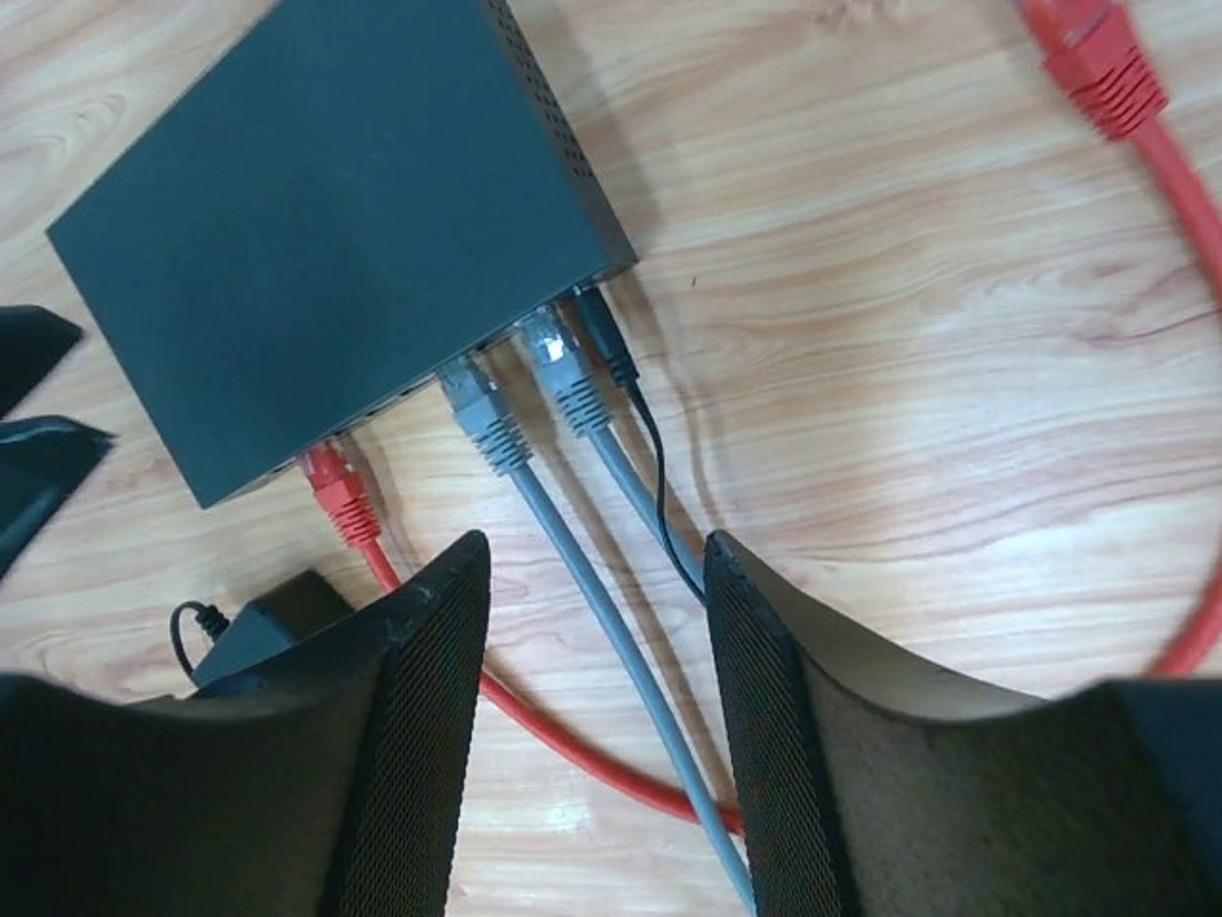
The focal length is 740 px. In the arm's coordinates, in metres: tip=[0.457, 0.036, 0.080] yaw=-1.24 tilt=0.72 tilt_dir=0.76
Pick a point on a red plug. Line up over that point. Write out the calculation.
Red plug: at (340, 488)
Where the gripper would land: (676, 480)
Error right in the image: about -0.101 m
Error up in the image: about -0.009 m
Image right, in the arm's axes = (cos(yaw), sin(yaw)) = (cos(-1.24), sin(-1.24)) = (0.325, -0.946)
Image up, in the arm's axes = (-sin(yaw), cos(yaw)) = (0.946, 0.325)
Move = error right * image right + error up * image up = -0.101 * (0.325, -0.946) + (-0.009) * (0.946, 0.325) = (-0.041, 0.093) m
New position = tip + move = (0.457, 0.036) + (-0.041, 0.093) = (0.416, 0.129) m
Distance to move = sqrt((-0.041)^2 + 0.093^2) = 0.102 m
Lined up to begin with (within 0.02 m)? 0.102 >= 0.02, so no
